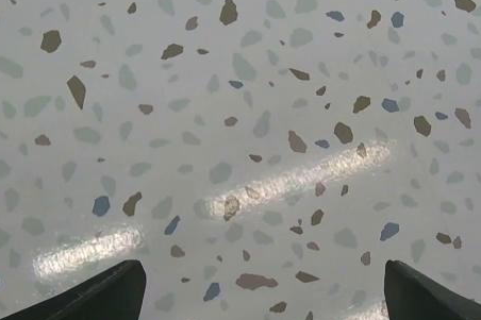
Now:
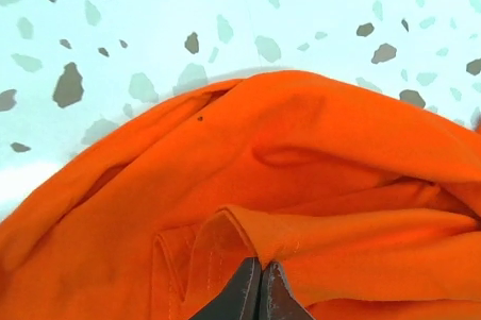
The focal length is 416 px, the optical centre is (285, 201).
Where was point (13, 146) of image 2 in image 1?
[198, 50]
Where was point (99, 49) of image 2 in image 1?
out of view
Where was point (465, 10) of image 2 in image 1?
out of view
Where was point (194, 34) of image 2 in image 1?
out of view
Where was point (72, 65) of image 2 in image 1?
out of view
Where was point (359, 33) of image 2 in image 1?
out of view
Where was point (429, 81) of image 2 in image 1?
out of view
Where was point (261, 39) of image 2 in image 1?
out of view
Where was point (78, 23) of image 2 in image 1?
out of view
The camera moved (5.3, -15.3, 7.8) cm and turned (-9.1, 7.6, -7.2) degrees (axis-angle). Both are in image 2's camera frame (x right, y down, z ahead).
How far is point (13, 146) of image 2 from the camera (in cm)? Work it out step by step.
Same point in image 1: (198, 50)
Lens distortion: small
Without the rotation = (198, 50) rotated by (9.1, -7.6, 7.2) degrees = (156, -52)
Disparity in y = -52 − 146 = -198 px
Pixels from centre = -52 − 201 = -253 px
Depth = (focal length × move down − pixels from centre × move ahead) / disparity = (416 × (-15.3) − (-253) × 7.8) / (-198) = (-6364.8 − (-1973.4)) / (-198) = -4391.4 / (-198) = 22.2 cm
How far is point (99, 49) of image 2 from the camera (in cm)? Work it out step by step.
Same point in image 1: out of view, so can't triangulate
Depth ≈ 23.1 cm
